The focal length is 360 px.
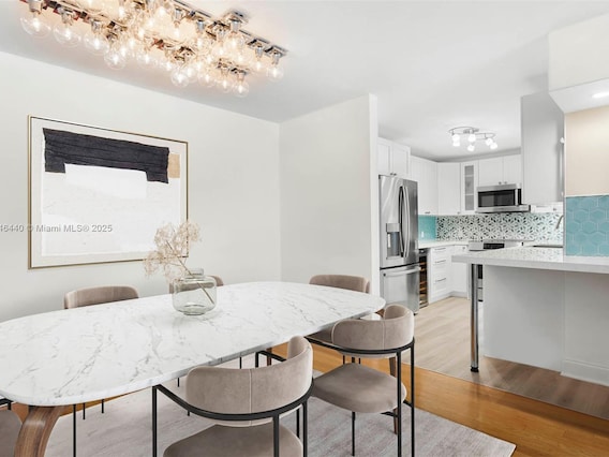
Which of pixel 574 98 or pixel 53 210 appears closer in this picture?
pixel 574 98

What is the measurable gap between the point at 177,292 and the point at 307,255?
252 cm

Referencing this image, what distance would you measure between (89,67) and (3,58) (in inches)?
20.6

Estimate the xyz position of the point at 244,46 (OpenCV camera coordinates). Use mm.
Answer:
(-395, -1216, 2416)

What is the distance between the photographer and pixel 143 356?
1.25m

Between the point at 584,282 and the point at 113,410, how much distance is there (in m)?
3.43

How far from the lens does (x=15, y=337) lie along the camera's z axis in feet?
4.88

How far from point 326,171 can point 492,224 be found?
3741mm

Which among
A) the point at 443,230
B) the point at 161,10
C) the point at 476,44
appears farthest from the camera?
the point at 443,230

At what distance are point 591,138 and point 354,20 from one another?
190 centimetres

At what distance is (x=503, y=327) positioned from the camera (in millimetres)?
2992

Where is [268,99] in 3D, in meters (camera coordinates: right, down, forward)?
(-0.35, -1.29, 3.60)

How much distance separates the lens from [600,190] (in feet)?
8.19

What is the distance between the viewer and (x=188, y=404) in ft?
3.73

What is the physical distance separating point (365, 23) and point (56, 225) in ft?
8.87

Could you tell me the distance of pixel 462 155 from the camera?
6333 millimetres

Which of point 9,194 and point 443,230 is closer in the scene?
point 9,194

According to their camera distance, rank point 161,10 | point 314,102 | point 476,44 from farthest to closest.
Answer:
point 314,102, point 476,44, point 161,10

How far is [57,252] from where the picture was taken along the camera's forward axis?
113 inches

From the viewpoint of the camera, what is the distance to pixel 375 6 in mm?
2072

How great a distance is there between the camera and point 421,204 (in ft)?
19.5

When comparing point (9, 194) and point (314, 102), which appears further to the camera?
point (314, 102)

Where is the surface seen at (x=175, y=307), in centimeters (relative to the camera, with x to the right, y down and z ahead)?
(-63, 39, 179)
